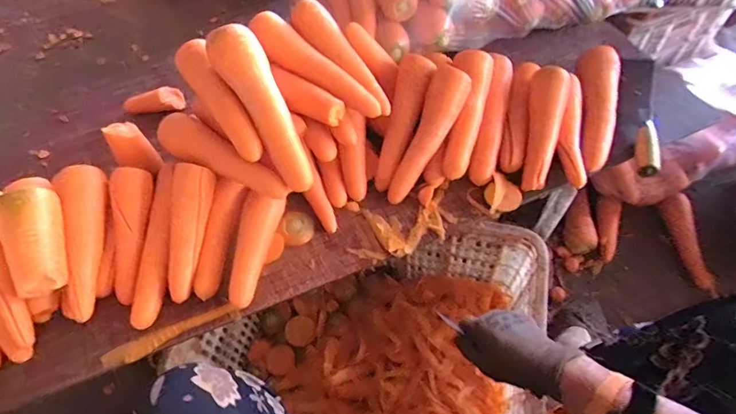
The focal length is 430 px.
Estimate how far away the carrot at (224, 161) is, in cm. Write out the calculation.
Edge pixels: (163, 119), (283, 198)
Physical size: about 19.7 cm
Size in pixels = sqrt((283 - 163)^2 + (198 - 119)^2) = 144 px
Distance from the camera = focal length * physical size / size in pixels = 430 * 19.7 / 144 = 58.8 cm
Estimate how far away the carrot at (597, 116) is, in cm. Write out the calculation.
Edge pixels: (598, 45), (598, 171)
Physical size: about 20.4 cm
Size in pixels = 171 - 45 = 126 px
Distance from the camera = focal length * physical size / size in pixels = 430 * 20.4 / 126 = 69.6 cm
